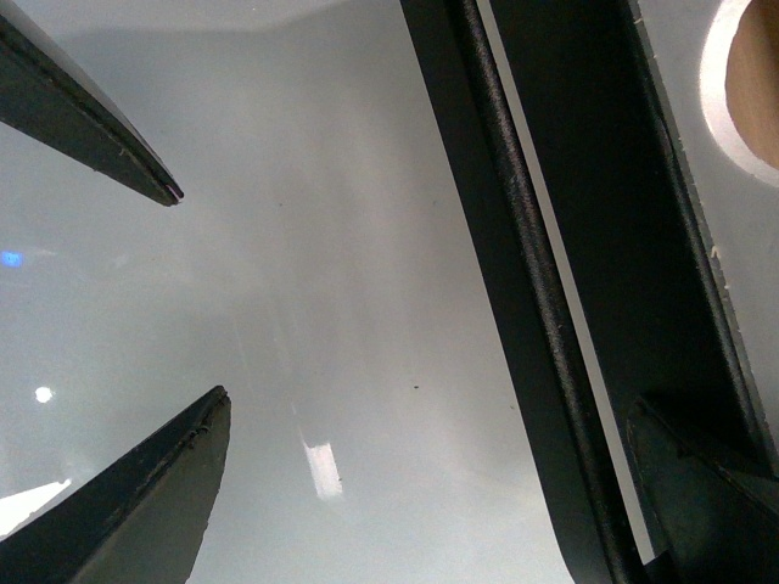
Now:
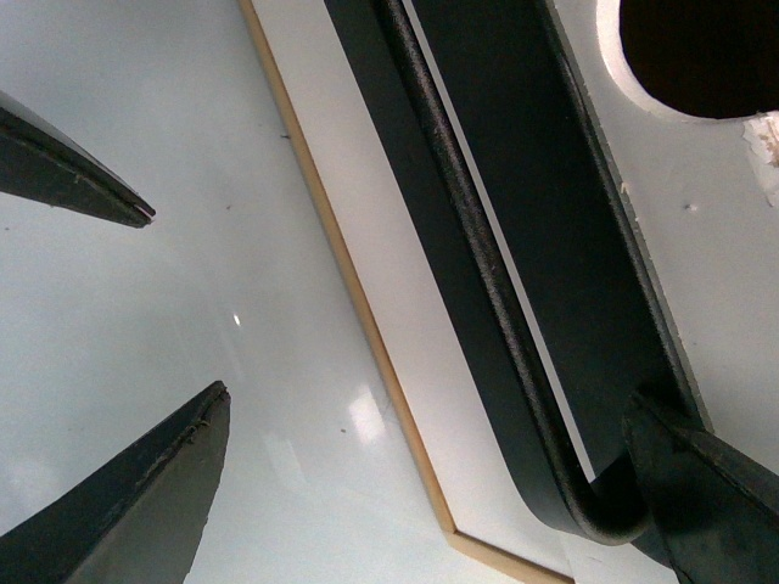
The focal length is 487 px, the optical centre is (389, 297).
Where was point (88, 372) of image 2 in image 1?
[353, 330]
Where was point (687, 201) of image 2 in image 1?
out of view
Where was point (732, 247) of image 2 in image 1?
out of view
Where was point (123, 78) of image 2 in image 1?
[389, 98]
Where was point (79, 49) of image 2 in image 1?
[362, 74]
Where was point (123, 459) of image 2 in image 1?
on the gripper
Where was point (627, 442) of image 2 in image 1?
on the gripper
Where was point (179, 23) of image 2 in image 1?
hidden
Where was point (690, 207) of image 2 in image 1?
out of view
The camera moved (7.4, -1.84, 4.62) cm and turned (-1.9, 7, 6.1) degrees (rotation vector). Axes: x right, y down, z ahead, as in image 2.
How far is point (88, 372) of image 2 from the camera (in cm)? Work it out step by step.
Same point in image 1: (353, 330)
Lens distortion: small
With the camera's turn undone = (353, 330) rotated by (1.9, -7, -6.1) degrees = (295, 321)
Parallax in x = 295 - 88 = 207 px
Pixels from centre = 295 - 389 = -94 px
Depth = (focal length × move right - pixels from centre × move ahead) / parallax = (487 × 7.4 - (-94) × 4.62) / 207 = (3603.8 - (-434.28)) / 207 = 4038.08 / 207 = 19.5 cm
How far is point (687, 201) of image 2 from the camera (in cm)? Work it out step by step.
Same point in image 1: out of view, so can't triangulate
Depth ≈ 8.4 cm
